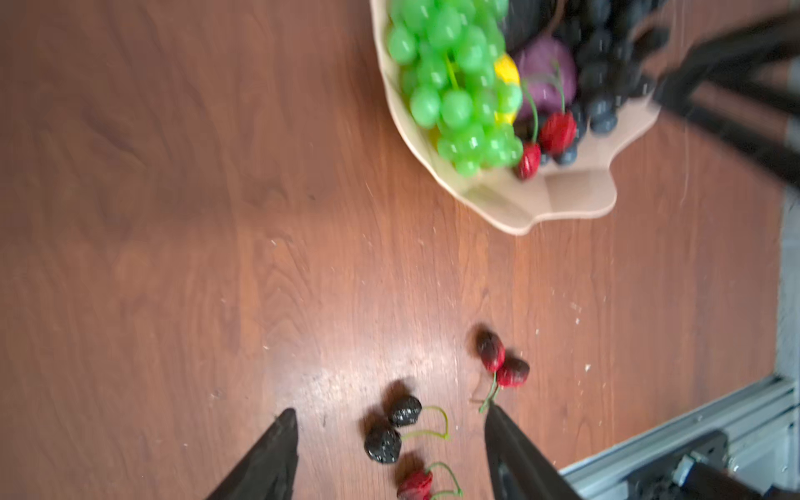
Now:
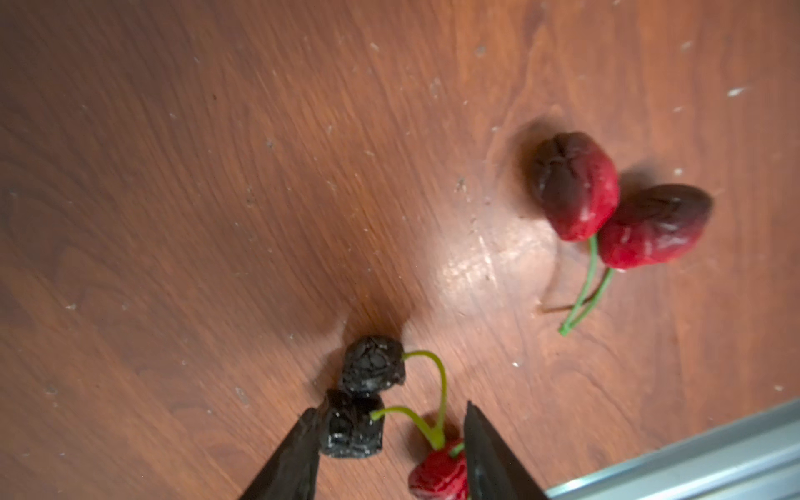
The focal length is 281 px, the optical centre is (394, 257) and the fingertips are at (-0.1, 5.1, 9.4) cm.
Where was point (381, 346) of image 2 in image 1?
[414, 401]
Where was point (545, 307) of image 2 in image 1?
[472, 399]
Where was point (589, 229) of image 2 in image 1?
[495, 368]
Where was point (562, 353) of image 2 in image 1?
[476, 425]
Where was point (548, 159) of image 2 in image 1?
[485, 340]
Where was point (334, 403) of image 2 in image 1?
[387, 427]
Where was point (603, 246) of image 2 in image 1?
[497, 375]
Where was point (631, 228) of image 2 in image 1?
[507, 370]
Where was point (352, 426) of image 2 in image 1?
[387, 443]
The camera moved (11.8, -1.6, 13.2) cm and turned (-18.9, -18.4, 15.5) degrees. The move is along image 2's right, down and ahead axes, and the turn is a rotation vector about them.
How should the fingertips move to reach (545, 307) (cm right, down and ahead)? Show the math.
Match in image 1: (472, 399)
Lens distortion: small
Corrected for the turn = (472, 399) rotated by (18.9, 18.4, -15.5) degrees = (596, 271)
Parallax in x = 596 - 545 = 51 px
Pixels from centre = 596 - 394 = 202 px
Depth = (focal length * move right - pixels from centre * move ahead) / parallax = (281 * 11.8 - 202 * 13.2) / 51 = (3315.8 - 2666.4) / 51 = 649.4 / 51 = 12.7 cm
Right of the camera: about 6.8 cm
Down from the camera: about 2.1 cm
From the fingertips = (right, down, depth) - fingertips = (6.8, 2.1, 12.7) - (-0.1, 5.1, 9.4) = (6.9, -3.0, 3.3) cm
Would the fingertips close on that exact spot? no
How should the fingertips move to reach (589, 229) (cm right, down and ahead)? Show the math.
Match in image 1: (495, 368)
Lens distortion: small, but non-square pixels can throw off triangulation
Depth: about 9.2 cm
Right of the camera = (x - centre x) * depth / focal length = (589 - 394) * 9.2 / 281 = 6.4 cm
Down from the camera = (y - centre y) * depth / focal length = (229 - 257) * 9.2 / 281 = -0.9 cm
From the fingertips = (right, down, depth) - fingertips = (6.4, -0.9, 9.2) - (-0.1, 5.1, 9.4) = (6.5, -6.0, -0.2) cm
Would the fingertips close on that exact spot? no
